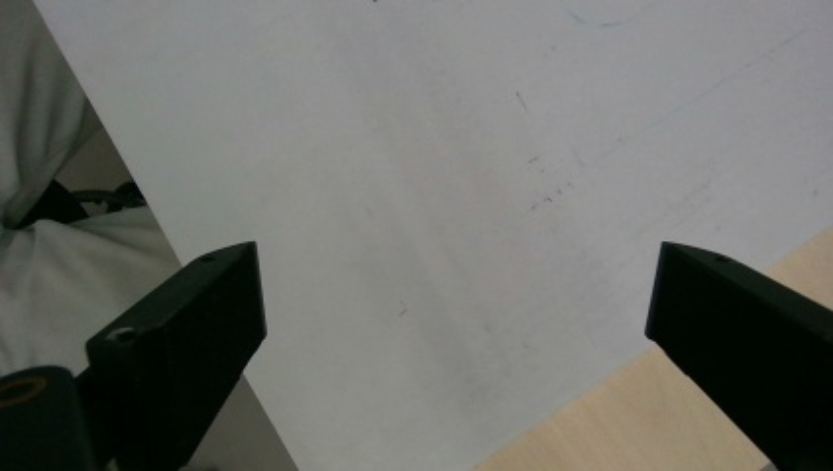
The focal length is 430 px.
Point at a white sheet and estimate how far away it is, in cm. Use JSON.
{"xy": [452, 295], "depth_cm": 26.8}
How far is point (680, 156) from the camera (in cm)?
29.0
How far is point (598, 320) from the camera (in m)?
0.274
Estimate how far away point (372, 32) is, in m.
0.279
